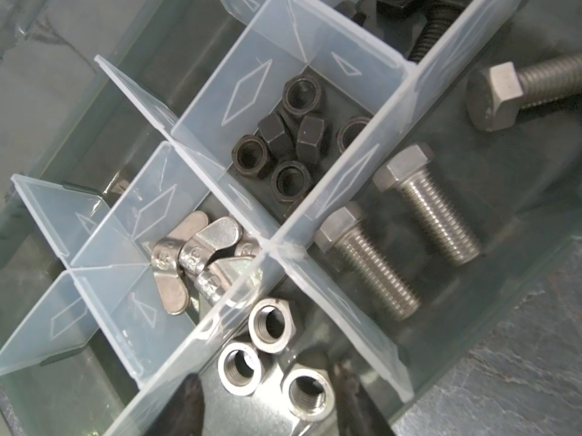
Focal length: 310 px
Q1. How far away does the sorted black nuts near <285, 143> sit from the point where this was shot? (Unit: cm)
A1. 15.4cm

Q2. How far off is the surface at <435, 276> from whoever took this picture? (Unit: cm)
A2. 14.4cm

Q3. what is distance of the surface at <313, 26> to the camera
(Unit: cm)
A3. 12.6cm

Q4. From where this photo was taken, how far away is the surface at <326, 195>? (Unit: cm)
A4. 11.4cm

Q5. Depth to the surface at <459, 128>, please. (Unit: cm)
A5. 15.0cm

